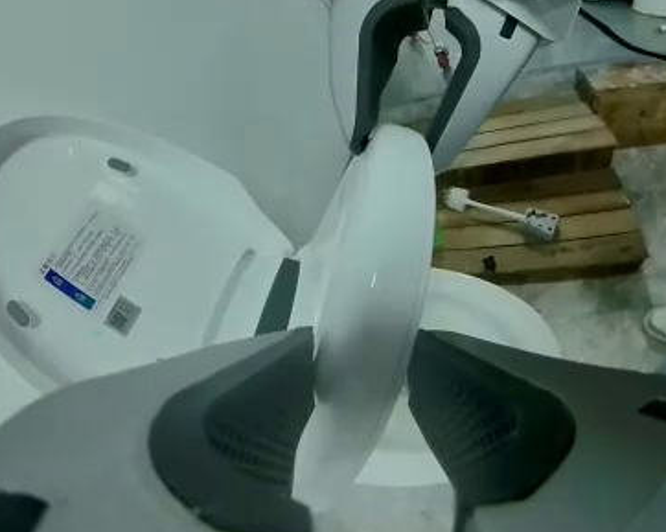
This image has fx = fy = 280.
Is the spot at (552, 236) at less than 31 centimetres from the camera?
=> No
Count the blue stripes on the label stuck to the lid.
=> One.
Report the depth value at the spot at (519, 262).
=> Approx. 71.5 centimetres
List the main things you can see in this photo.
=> A white toilet with its seat and lid, grey and white gripper fingers, a wooden pallet, and a white brush-like tool.
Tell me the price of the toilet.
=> I can't tell from the photo.
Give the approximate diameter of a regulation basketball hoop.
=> About 46 cm (18 inches).
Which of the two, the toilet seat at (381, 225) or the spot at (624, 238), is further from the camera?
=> The spot at (624, 238)
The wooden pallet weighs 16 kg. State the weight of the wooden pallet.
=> 16 kg.
